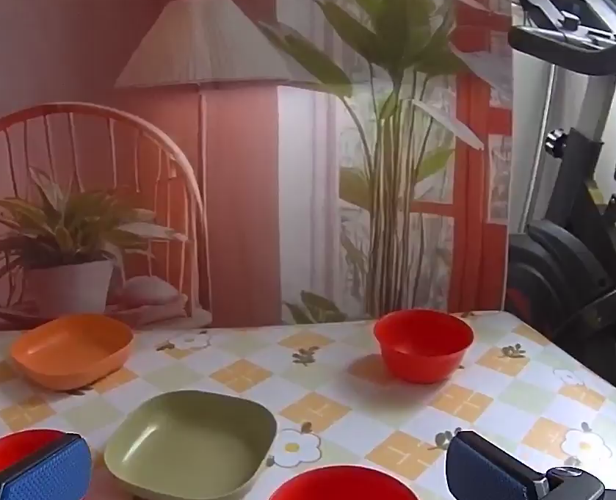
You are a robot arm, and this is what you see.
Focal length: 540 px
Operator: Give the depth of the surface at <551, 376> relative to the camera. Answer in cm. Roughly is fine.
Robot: Roughly 62cm
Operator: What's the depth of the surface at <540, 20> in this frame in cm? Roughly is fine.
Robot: Roughly 79cm
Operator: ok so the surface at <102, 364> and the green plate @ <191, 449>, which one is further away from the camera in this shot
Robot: The surface at <102, 364>
